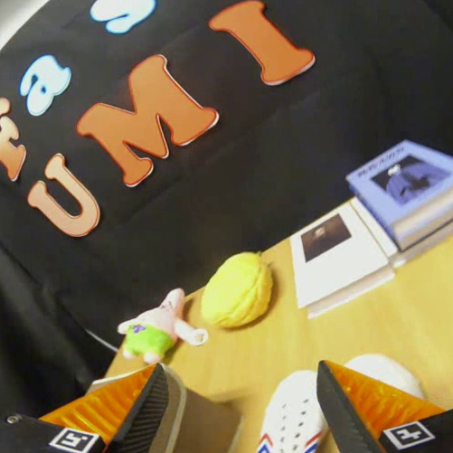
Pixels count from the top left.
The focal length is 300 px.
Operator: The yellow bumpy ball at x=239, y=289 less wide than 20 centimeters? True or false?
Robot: True.
